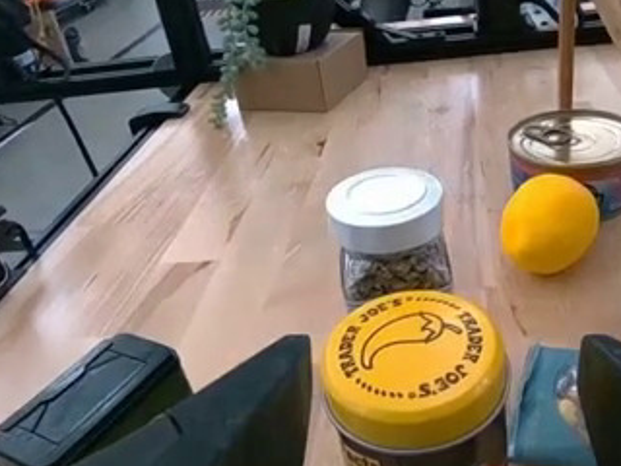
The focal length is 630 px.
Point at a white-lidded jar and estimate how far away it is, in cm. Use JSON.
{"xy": [383, 204], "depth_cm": 23.3}
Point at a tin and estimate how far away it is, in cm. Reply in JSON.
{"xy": [581, 144], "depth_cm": 39.6}
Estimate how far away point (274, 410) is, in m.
0.080
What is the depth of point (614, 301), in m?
0.333
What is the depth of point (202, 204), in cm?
48.3
